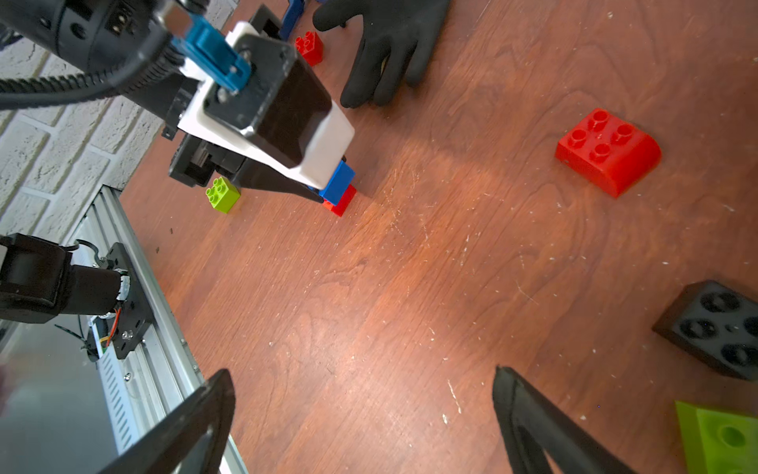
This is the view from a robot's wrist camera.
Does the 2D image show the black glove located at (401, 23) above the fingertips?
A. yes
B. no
A

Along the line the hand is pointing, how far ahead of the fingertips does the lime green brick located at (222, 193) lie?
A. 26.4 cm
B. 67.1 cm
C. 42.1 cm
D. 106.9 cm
A

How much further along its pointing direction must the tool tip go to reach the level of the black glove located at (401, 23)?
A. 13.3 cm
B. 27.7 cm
B

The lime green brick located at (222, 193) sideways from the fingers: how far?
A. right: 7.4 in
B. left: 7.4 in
B

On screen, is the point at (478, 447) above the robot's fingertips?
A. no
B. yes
A

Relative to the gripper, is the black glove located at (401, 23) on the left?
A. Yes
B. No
B

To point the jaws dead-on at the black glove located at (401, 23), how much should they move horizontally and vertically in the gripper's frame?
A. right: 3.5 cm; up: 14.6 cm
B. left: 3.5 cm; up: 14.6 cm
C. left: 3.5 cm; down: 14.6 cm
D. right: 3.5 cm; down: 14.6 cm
A

